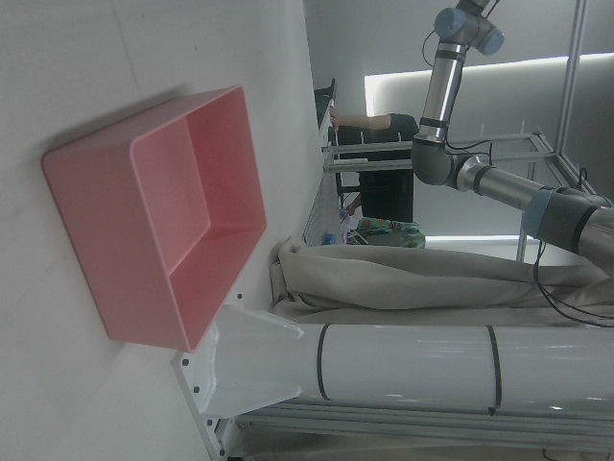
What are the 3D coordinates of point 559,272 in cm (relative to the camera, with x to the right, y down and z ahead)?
(60.4, 10.5, 106.7)

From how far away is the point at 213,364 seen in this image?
2.398 feet

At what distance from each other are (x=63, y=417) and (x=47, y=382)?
0.045m

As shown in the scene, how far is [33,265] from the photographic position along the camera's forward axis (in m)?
0.401

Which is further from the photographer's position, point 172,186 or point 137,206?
point 172,186

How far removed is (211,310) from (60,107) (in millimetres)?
276

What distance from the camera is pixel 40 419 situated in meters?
0.402

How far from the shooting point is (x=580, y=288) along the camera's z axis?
1.026 m

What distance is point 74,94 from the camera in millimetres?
457

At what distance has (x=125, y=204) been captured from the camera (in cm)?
40.7

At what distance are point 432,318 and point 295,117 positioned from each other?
0.756 meters

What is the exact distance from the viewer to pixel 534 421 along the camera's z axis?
769 mm

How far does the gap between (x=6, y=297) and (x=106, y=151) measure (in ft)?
0.487

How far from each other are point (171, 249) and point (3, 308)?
0.280 m

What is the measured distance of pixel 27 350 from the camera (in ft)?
1.283

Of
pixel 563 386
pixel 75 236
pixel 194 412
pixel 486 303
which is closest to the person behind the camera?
pixel 75 236

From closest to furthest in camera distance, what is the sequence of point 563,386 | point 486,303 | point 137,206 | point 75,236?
point 137,206, point 75,236, point 563,386, point 486,303

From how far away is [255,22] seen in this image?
104.6 cm

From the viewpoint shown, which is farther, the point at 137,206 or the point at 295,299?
the point at 295,299

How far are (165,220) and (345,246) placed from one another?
611 mm

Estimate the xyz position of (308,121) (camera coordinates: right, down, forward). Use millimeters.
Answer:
(-3, -392, 1619)

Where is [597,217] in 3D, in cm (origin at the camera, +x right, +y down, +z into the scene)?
(59.5, -2.3, 91.3)
